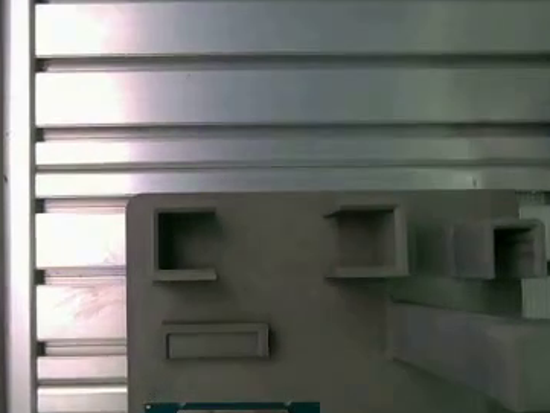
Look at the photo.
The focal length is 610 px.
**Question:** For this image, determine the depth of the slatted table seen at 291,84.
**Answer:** 35.1 cm

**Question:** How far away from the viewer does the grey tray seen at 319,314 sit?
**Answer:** 33.3 cm

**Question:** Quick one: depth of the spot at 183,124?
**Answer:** 34.1 cm

